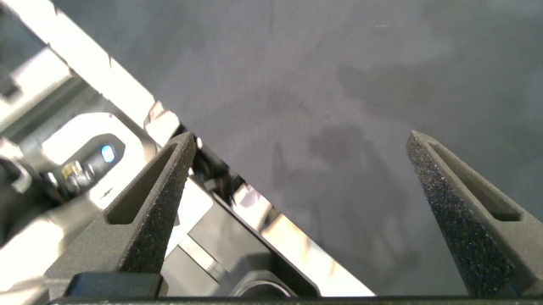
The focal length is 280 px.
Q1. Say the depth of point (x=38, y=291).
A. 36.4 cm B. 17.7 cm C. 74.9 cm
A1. A. 36.4 cm

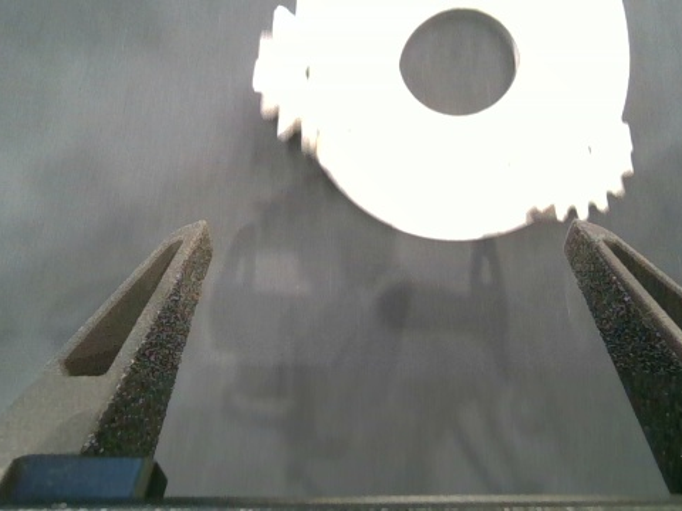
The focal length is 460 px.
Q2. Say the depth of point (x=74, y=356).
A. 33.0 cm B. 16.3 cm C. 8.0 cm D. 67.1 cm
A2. C. 8.0 cm

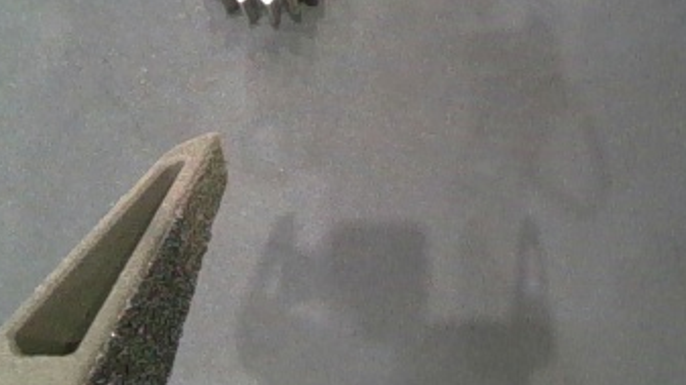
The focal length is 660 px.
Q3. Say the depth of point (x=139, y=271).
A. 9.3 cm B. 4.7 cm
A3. A. 9.3 cm

